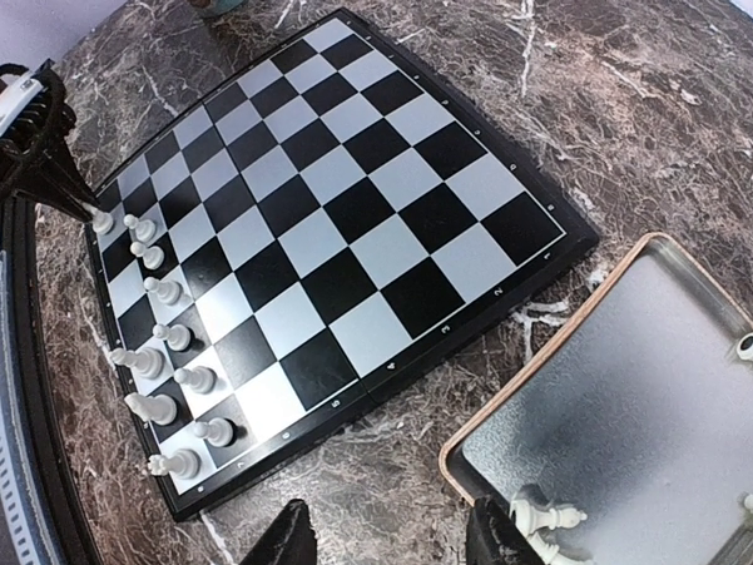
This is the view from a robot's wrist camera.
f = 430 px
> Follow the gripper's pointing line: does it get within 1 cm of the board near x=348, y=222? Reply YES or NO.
NO
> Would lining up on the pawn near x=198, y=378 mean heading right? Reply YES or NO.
NO
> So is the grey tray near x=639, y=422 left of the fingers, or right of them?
right
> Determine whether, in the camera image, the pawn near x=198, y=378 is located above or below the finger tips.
above
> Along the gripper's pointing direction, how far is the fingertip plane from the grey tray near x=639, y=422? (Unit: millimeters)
80 mm
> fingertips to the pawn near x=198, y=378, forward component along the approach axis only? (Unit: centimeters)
11.6 cm
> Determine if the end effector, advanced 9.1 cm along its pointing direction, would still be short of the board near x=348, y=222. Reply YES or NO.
YES
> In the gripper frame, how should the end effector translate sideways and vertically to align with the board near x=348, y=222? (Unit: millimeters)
23 mm left, 26 mm up
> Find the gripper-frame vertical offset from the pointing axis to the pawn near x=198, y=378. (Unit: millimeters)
45 mm down
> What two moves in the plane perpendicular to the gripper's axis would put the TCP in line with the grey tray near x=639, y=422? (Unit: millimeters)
126 mm right, 48 mm down
